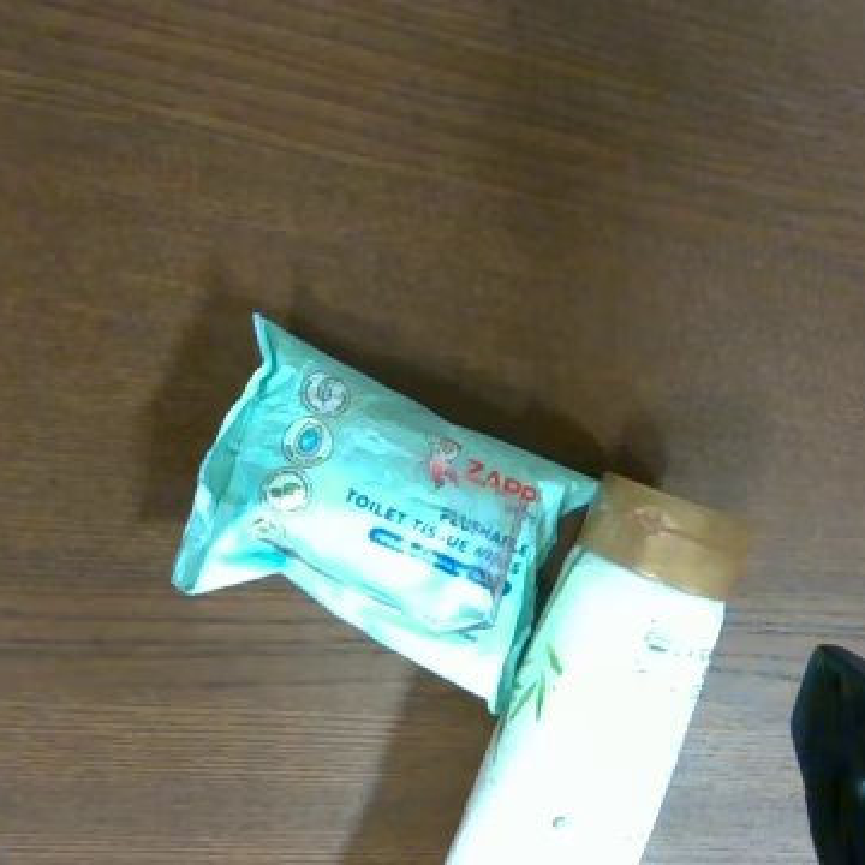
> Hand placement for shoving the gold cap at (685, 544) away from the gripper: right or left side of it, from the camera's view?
left
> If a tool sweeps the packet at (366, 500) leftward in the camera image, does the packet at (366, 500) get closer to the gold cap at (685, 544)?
no
